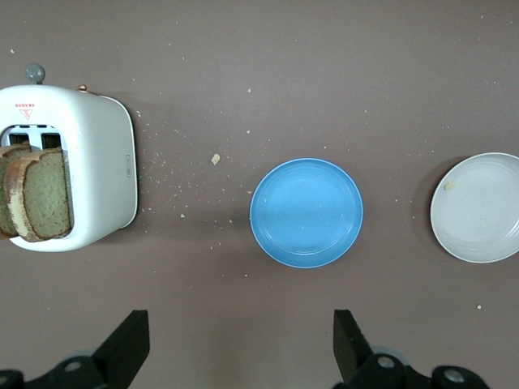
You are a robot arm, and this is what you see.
The blue plate @ (306,211) is placed, relative to the toast, to the right in this shot.
Moving the beige plate @ (479,207) over to the toast requires a horizontal shift in the frame to the left.
In this picture, the toaster is positioned, with respect to the beige plate @ (479,207), to the left.
the depth move for the toast to reach the beige plate @ (479,207), relative to the camera, is farther
Compared with the toast, the blue plate @ (306,211) is, in distance from the camera, farther.
